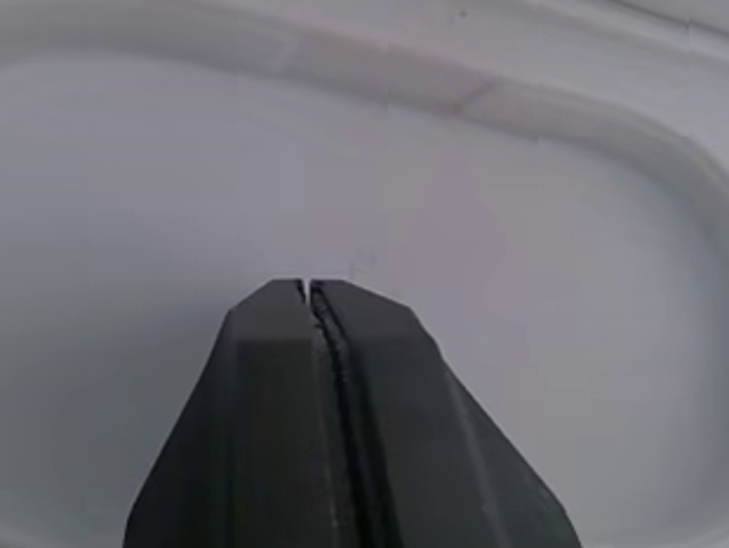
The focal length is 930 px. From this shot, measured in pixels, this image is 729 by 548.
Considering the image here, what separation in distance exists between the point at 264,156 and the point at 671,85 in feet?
0.22

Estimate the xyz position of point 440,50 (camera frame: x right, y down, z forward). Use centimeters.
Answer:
(1.0, -2.9, 12.2)

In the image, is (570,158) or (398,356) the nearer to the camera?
(398,356)

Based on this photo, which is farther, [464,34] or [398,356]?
[464,34]

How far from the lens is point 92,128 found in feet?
0.33

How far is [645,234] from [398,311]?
6.5 centimetres

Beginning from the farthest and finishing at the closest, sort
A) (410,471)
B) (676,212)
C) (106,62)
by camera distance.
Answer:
(676,212)
(106,62)
(410,471)

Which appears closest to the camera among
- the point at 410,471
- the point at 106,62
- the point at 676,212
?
the point at 410,471

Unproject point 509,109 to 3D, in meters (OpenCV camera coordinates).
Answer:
(0.019, -0.022, 0.128)

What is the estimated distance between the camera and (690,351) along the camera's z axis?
0.14 m

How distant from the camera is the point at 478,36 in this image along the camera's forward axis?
0.12m

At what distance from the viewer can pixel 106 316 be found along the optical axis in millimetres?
95

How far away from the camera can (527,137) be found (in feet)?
0.43

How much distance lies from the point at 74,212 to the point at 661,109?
88mm

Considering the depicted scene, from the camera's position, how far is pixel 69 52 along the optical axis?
0.10m

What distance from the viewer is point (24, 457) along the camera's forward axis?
8.7cm

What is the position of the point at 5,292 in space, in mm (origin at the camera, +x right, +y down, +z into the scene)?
(-37, 2, 91)

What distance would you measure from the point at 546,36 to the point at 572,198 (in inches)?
0.89

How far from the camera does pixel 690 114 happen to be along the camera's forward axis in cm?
14.4

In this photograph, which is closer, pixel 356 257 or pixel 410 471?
pixel 410 471

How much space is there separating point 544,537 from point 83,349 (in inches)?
1.97

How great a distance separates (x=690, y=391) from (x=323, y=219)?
0.06 m

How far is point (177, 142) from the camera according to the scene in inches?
4.09
